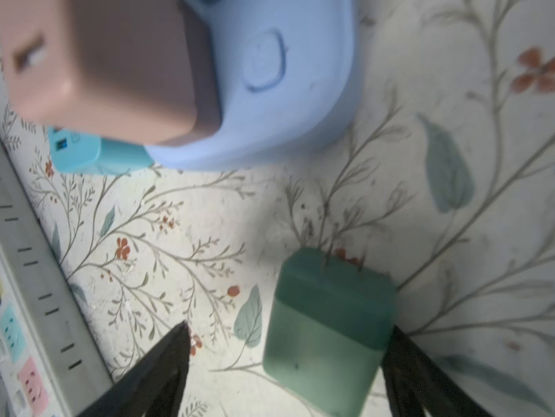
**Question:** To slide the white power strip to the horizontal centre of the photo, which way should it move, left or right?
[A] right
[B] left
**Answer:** A

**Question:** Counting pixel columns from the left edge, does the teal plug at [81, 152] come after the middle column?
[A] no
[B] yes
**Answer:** A

